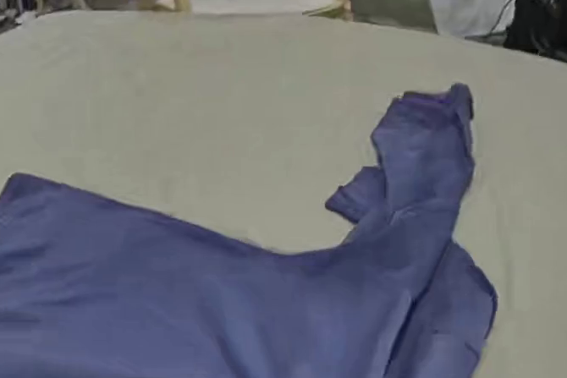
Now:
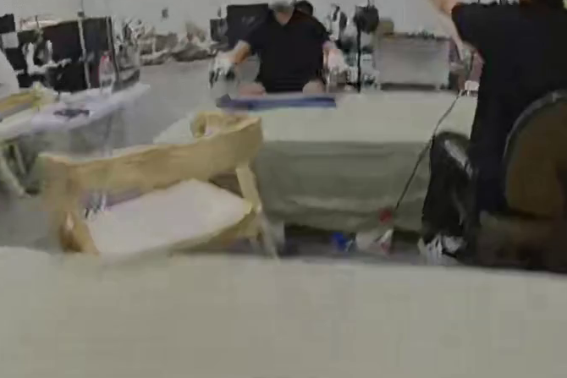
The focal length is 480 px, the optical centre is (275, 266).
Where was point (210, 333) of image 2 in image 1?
[319, 51]
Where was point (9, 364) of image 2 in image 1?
[114, 66]
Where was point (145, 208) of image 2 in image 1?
out of view
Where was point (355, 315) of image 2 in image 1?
[455, 60]
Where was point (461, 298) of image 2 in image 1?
[551, 71]
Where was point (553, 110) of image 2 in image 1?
out of view
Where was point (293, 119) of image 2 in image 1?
out of view
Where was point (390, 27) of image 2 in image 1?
out of view
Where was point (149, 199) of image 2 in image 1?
out of view
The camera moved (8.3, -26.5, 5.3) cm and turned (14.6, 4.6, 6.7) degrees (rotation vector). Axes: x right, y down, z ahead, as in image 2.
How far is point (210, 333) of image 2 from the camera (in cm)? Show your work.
In image 1: (319, 51)
Lens distortion: too large to triangulate
Depth by eye ≈ 75.6 cm
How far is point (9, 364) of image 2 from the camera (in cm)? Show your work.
In image 1: (114, 66)
Lens distortion: too large to triangulate
Depth by eye ≈ 69.8 cm
